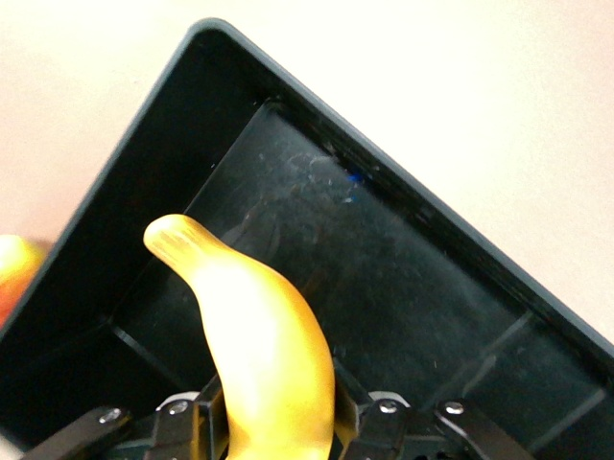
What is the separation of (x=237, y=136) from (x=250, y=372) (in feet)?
0.574

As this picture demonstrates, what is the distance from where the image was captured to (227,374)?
116mm

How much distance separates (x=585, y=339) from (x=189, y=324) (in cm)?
23.9

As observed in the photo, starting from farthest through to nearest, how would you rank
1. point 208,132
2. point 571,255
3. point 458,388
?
point 458,388 > point 571,255 > point 208,132

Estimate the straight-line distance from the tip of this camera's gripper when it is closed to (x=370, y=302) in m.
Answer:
0.107

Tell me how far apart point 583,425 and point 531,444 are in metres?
0.036

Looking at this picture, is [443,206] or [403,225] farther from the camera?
[403,225]

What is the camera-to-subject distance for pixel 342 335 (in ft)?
0.866

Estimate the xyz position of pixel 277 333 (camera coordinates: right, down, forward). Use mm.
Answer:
(-10, 31, 116)

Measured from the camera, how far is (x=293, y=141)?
0.244 m

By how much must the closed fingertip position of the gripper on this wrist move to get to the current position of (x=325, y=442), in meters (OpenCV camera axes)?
(0.015, 0.004, -0.047)

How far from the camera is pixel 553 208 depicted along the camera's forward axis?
0.229m

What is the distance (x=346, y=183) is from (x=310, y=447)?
0.543 ft

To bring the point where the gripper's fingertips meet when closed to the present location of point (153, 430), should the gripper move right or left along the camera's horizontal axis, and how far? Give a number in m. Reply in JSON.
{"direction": "left", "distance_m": 0.033}

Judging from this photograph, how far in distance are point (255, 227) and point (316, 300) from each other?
0.066m

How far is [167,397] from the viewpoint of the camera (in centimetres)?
25.9

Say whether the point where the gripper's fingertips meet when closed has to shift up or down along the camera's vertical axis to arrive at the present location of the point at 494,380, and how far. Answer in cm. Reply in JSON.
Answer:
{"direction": "down", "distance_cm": 3.8}

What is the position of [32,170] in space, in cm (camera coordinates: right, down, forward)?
(-20.9, -4.8, 27.7)

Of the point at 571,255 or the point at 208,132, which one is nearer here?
the point at 208,132

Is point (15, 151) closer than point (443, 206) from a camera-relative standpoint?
No

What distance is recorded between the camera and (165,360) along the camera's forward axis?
0.918 feet

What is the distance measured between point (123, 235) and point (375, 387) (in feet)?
0.647

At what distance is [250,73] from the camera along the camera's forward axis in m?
0.193

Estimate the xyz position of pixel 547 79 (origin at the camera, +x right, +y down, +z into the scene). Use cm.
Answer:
(13.9, -9.1, 21.6)

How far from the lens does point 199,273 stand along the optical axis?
0.127 metres

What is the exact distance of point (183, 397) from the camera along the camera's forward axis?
123 millimetres

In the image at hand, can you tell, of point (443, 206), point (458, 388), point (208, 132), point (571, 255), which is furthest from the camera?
point (458, 388)
